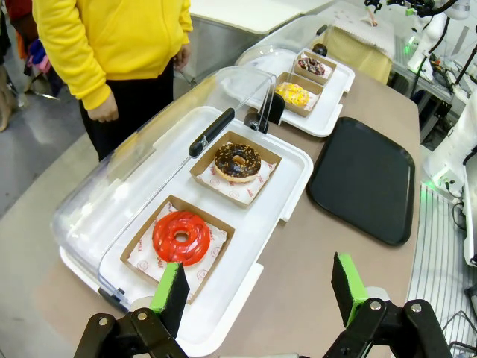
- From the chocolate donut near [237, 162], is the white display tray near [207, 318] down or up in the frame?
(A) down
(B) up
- A
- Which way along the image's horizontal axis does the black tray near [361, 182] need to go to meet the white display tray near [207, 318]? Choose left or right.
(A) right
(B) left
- B
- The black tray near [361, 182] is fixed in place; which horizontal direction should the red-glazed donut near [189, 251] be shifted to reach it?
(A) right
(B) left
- A
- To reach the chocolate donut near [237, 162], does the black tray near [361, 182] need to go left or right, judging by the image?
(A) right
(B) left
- B
